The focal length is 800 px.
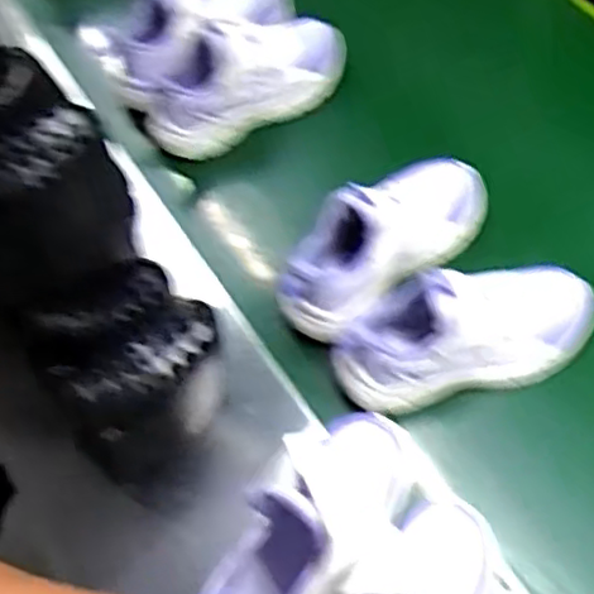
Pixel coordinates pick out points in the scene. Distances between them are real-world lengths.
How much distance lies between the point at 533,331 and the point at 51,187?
408mm

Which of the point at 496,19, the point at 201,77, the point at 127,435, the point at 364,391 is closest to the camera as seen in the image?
the point at 127,435

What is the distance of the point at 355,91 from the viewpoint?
1.273 metres

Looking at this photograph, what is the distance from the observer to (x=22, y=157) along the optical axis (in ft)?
1.926

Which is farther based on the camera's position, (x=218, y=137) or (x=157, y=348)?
(x=218, y=137)

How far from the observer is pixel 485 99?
3.957 ft

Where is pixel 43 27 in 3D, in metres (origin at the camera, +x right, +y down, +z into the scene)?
(-0.332, -0.355, 1.072)

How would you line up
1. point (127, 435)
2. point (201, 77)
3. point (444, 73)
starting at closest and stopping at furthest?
point (127, 435) → point (201, 77) → point (444, 73)

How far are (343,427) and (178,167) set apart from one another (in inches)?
16.15

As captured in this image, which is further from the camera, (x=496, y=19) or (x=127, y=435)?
(x=496, y=19)

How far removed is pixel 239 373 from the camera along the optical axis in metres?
0.745

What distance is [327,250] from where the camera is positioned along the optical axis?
2.453ft

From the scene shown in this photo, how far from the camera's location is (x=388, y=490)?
0.628 metres

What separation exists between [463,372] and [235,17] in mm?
508

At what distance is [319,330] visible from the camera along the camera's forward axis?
734 mm

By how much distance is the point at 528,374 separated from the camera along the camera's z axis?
2.316 feet

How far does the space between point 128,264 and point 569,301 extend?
383mm

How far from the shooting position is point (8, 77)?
0.646 meters

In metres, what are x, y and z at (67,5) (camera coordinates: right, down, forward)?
(-0.299, -0.382, 1.065)

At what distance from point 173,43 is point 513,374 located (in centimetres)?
49.1

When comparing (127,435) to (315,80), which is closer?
(127,435)

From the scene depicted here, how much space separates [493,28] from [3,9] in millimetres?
664

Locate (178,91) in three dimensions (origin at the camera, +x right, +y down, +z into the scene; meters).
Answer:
(-0.123, -0.215, 0.846)
